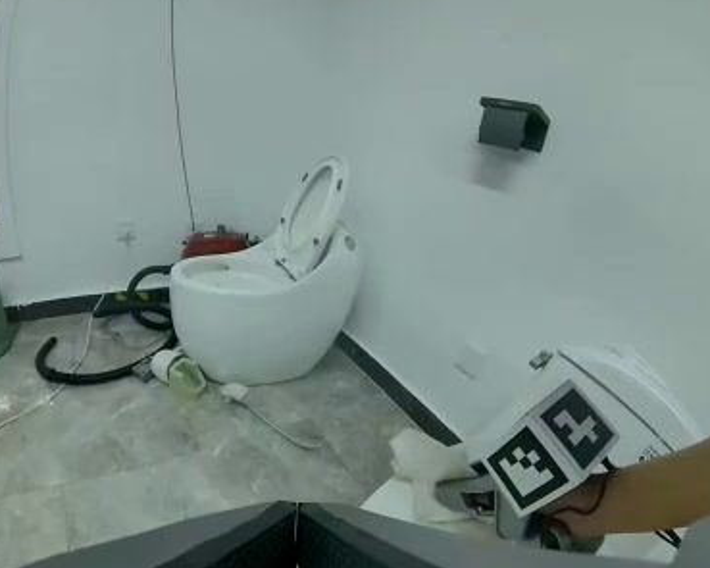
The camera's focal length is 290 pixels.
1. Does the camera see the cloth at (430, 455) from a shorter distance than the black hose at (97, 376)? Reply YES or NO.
YES
